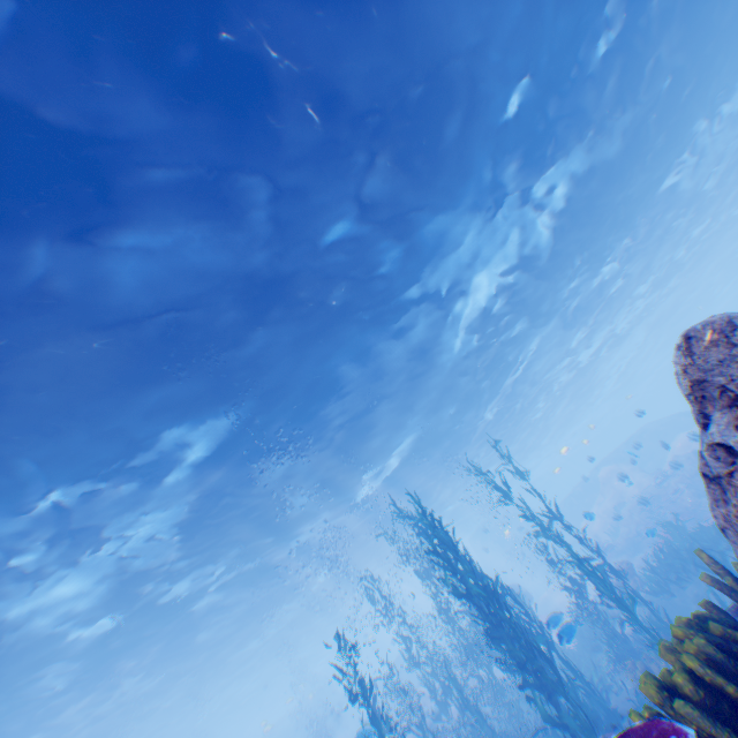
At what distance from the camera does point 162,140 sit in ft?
22.0

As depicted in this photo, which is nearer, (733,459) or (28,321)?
(733,459)

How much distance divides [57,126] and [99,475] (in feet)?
29.1

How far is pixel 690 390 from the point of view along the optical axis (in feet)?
10.5

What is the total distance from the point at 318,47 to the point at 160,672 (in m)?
31.7

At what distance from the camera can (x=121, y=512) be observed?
12.1 meters

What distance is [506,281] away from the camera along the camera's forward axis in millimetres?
16828

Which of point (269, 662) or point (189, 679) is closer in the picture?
point (189, 679)

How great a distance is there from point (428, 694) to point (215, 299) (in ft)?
78.3

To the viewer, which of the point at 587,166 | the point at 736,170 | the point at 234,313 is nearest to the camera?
the point at 234,313

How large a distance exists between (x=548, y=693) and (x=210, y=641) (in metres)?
24.3

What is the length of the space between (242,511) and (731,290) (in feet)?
251

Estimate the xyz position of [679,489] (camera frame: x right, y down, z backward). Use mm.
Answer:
(17778, 6894, -21109)

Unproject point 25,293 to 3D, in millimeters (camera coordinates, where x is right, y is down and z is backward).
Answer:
(-6482, -1427, -6973)

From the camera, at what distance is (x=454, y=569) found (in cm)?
945

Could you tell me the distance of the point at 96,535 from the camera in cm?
1208

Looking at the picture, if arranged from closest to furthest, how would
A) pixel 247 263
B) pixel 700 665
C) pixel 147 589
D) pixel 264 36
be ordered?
pixel 700 665 < pixel 264 36 < pixel 247 263 < pixel 147 589

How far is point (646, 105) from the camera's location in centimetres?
1443

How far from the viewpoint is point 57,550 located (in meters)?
11.5

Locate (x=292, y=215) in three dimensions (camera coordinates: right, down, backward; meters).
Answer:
(-1.87, -3.75, -9.00)

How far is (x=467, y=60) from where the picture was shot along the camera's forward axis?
29.7 feet

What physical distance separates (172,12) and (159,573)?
18302 mm
